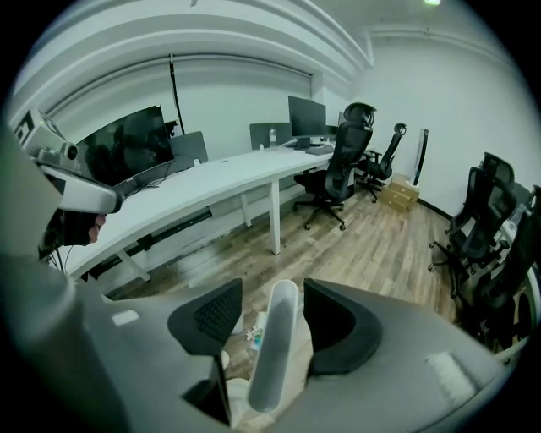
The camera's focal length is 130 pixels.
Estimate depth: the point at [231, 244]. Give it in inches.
49.0

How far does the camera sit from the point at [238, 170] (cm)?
66.3

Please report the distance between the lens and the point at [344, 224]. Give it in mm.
1244

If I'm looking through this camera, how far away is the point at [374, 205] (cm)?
156.7

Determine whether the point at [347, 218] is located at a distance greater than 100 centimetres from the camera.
Yes.

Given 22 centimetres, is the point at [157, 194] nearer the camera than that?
No.

